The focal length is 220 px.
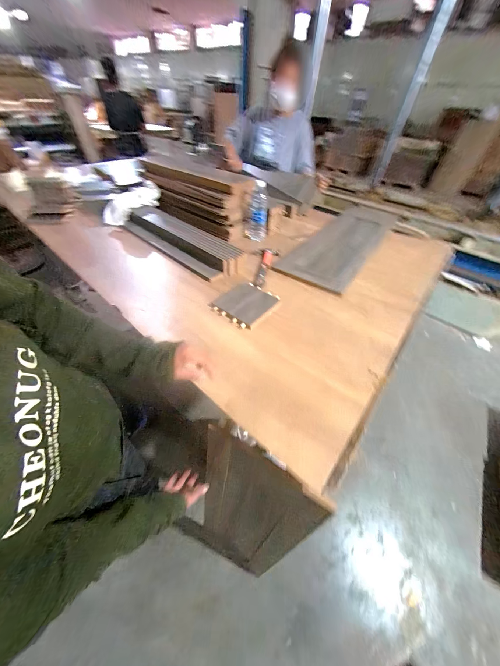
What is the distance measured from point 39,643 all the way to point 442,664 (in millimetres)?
1414

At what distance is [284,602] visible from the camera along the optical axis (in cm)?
86.4

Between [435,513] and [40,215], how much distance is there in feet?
7.569

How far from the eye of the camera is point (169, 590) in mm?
868

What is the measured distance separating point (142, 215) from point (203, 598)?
1615mm

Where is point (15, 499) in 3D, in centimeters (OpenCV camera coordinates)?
(-20.6, 14.7, 19.2)

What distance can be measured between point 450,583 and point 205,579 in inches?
39.30

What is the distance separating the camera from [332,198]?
2270mm

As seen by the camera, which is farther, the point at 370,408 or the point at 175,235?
the point at 175,235

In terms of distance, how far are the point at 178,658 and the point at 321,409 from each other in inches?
43.50

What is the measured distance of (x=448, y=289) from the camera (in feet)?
5.908

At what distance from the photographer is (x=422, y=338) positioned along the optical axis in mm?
1861

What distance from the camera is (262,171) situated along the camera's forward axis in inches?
54.61

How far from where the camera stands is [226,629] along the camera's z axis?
0.823m

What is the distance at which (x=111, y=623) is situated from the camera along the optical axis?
807mm

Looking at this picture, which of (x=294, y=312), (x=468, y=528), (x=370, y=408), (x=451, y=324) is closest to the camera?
(x=370, y=408)

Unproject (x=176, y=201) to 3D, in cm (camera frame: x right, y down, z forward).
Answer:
(-34.8, -62.9, 104.0)

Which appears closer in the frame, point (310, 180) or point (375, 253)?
point (375, 253)

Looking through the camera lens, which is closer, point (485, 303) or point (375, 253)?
point (375, 253)

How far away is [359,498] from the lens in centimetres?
110.8

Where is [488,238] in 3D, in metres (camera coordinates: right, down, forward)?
(1.870, -0.739, 1.714)

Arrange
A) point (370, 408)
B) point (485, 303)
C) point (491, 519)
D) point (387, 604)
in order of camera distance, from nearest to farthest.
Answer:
point (370, 408) → point (387, 604) → point (491, 519) → point (485, 303)

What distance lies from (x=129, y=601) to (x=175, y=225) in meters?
1.518
